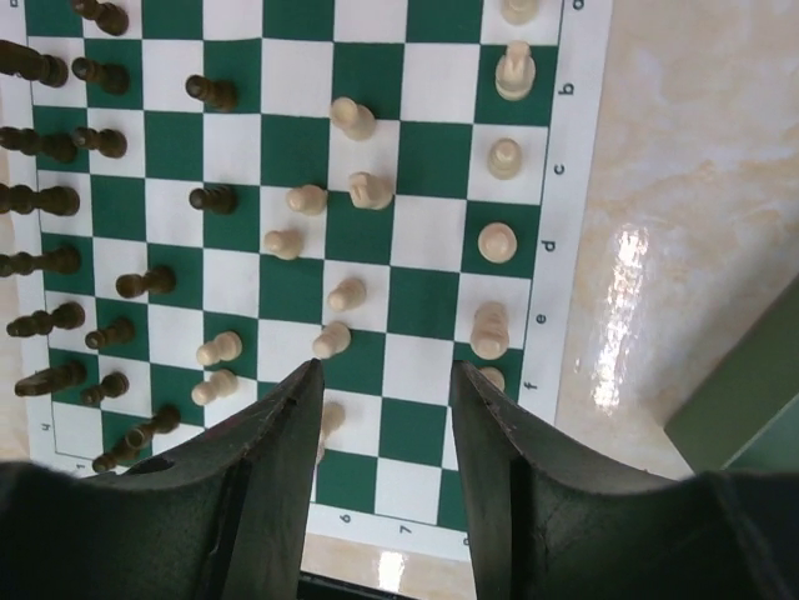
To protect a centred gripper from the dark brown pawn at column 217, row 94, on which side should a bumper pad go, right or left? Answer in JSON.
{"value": "left"}

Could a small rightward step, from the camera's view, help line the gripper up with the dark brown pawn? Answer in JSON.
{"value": "no"}

